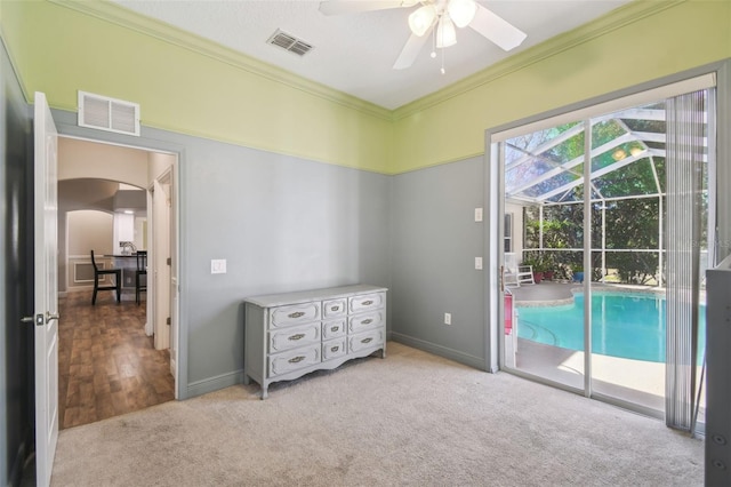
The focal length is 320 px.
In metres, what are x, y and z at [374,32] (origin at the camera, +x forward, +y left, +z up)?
(2.69, -0.07, 1.76)

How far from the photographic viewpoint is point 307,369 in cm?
309

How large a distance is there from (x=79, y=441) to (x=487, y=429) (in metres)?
2.81

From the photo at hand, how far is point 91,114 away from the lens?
2381 mm

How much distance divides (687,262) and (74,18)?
4.70 m

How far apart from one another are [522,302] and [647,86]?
210 centimetres

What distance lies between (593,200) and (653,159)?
49 centimetres

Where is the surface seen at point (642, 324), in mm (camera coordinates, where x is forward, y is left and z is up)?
(2664, -2284, -664)

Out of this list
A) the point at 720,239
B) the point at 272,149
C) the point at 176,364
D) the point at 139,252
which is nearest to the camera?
the point at 720,239

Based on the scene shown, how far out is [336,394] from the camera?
9.41 feet

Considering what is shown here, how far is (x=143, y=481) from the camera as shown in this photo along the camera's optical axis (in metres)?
1.83

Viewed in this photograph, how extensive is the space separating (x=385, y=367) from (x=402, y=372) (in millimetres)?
208

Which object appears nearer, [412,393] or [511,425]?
[511,425]

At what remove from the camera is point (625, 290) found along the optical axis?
9.05 ft

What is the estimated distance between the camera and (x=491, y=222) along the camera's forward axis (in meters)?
3.35

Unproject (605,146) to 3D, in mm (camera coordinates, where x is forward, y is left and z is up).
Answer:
(2820, -2099, 843)

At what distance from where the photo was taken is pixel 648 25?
2.39 meters

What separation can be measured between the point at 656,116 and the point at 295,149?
125 inches

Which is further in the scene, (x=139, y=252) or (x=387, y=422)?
(x=139, y=252)

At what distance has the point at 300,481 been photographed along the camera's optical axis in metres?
1.83

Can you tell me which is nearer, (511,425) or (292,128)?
(511,425)

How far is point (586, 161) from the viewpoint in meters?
2.86

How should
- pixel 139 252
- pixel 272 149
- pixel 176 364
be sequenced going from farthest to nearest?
pixel 139 252, pixel 272 149, pixel 176 364
